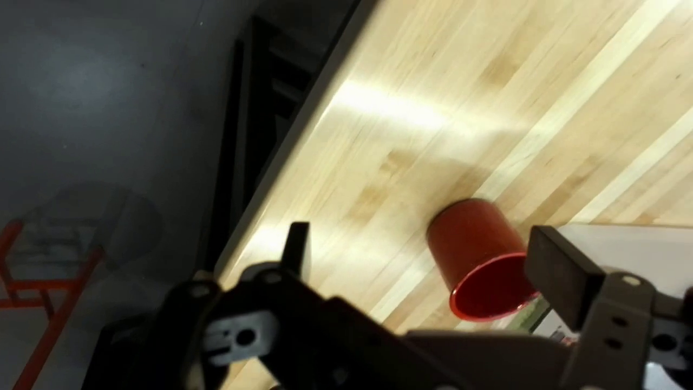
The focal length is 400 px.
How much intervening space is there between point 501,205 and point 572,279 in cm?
27.8

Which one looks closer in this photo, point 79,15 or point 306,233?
point 306,233

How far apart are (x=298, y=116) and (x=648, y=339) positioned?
0.28 m

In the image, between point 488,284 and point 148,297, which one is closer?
point 488,284

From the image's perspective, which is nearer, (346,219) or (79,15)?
(346,219)

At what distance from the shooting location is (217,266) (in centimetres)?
41.6

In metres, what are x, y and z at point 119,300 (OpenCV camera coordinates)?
(-0.988, 0.457, 1.727)

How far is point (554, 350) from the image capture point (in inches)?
3.52

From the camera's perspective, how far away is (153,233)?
61.29 inches

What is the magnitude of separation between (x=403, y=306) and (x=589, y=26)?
0.33m

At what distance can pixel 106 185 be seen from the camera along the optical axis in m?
1.39

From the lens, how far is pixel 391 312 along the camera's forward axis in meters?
0.47

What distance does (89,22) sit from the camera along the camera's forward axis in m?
1.09

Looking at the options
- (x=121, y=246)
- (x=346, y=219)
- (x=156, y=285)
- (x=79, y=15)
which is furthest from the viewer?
(x=156, y=285)

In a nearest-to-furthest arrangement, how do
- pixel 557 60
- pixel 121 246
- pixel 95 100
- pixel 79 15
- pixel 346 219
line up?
pixel 557 60 < pixel 346 219 < pixel 79 15 < pixel 95 100 < pixel 121 246

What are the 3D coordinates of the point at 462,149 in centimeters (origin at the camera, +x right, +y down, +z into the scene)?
(9.9, -4.0, 34.4)

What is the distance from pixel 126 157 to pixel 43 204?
0.35 metres

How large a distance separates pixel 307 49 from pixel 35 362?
1.45 metres

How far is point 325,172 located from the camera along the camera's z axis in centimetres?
33.3

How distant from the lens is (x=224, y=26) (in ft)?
3.82

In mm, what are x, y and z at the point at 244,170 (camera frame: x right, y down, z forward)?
(-150, -36, 578)

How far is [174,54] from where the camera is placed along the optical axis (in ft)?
3.88

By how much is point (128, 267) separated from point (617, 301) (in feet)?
6.01
